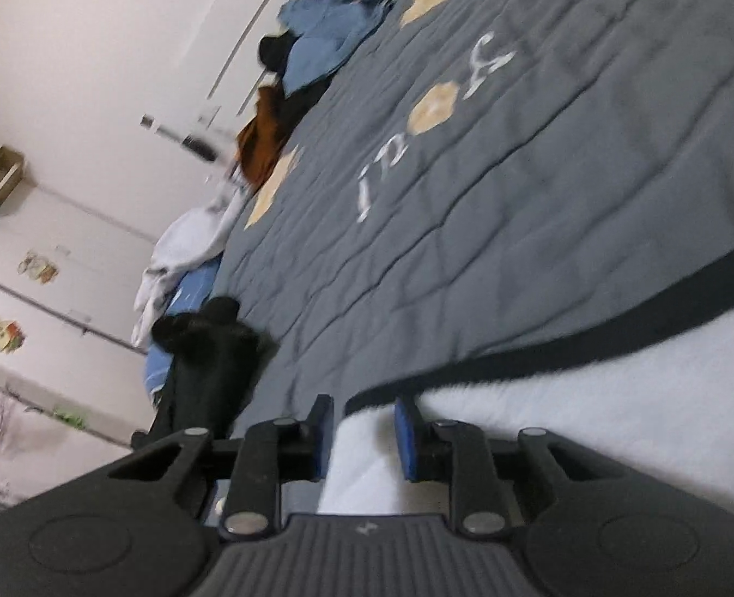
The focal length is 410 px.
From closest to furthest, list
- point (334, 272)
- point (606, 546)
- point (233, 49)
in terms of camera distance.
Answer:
1. point (606, 546)
2. point (334, 272)
3. point (233, 49)

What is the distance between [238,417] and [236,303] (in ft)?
0.733

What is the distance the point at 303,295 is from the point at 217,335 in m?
0.097

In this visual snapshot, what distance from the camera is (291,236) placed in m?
0.501

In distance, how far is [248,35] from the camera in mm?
1297

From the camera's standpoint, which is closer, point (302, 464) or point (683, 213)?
point (302, 464)

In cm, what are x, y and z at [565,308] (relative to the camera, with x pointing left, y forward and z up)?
(-7.9, 14.9, -0.3)

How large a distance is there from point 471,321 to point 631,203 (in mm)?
94

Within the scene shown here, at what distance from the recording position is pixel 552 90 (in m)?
0.200

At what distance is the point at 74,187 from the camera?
6.192 ft

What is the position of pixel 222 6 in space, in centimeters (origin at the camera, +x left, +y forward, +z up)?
(55.3, 119.0, 112.0)

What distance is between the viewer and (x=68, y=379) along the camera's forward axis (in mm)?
1556

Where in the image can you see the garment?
[371, 406]

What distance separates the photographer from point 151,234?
7.264ft

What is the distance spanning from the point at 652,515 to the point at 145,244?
102.45 inches

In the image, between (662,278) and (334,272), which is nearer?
(662,278)

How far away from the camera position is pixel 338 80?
74.9 cm

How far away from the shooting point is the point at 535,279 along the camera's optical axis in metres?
0.168
